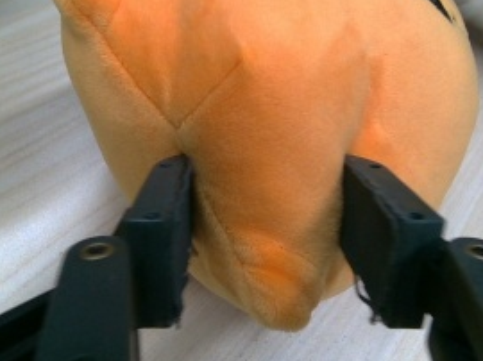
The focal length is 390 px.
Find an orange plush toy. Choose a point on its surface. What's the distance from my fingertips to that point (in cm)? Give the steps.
Where the fingertips would meet: pixel (267, 193), depth ≈ 11.4 cm
Orange plush toy: pixel (267, 88), depth ≈ 8.0 cm
Ahead = object depth − fingertip depth = 8.0 − 11.4 = -3.4 cm
Right of the fingertips ≈ -0.3 cm
Down from the fingertips ≈ -2.4 cm
Straight-line distance = √(ahead² + right² + down²) = √((-3.4)² + (-0.3)² + (-2.4)²) = 4.2 cm
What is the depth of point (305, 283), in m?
0.089
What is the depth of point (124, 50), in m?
0.091
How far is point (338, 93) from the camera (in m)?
0.087
